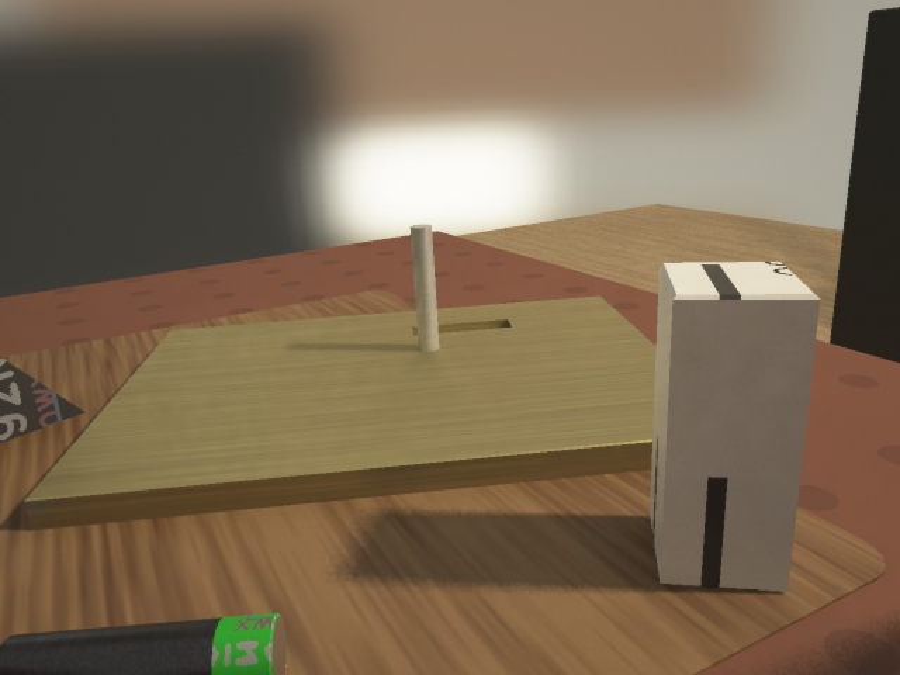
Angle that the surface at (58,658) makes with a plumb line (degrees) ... 59°
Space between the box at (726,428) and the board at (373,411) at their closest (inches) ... 0.9 inches
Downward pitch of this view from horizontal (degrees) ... 19°
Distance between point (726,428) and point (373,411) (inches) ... 4.7 inches
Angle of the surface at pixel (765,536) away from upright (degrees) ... 0°
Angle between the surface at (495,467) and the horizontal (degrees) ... 90°
